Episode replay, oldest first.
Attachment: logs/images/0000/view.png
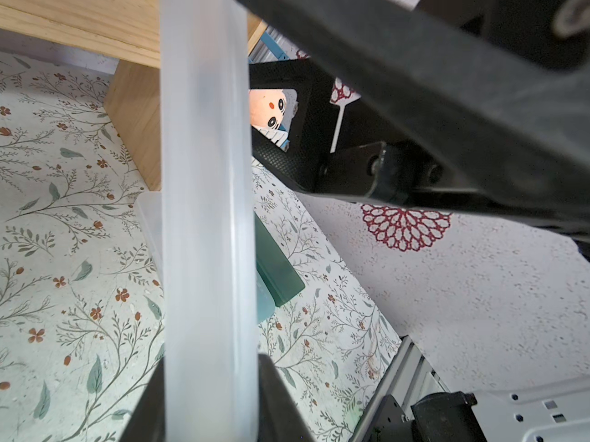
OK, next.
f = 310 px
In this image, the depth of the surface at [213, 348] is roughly 6.4 centimeters.
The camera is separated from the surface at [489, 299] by 70.8 centimeters.
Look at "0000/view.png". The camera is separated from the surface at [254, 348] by 7.0 centimeters.
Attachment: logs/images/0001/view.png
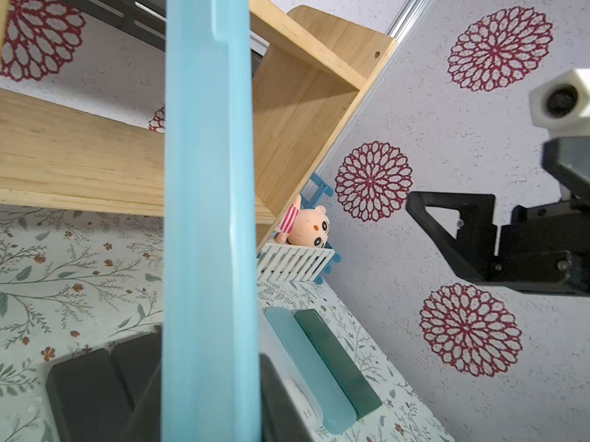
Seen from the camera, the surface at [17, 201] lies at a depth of 21.1 centimeters.
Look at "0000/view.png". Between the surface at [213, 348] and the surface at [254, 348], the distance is 1.0 centimeters.
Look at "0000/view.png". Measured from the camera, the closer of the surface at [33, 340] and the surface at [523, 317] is the surface at [33, 340].
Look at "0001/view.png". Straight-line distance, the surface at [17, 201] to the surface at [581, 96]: 43.7 centimeters.
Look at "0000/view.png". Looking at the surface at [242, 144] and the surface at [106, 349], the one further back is the surface at [106, 349].
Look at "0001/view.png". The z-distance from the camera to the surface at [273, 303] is 66.6 centimeters.
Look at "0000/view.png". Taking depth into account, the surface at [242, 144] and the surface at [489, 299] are 76.0 centimeters apart.
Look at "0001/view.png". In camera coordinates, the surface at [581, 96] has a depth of 26.6 centimeters.
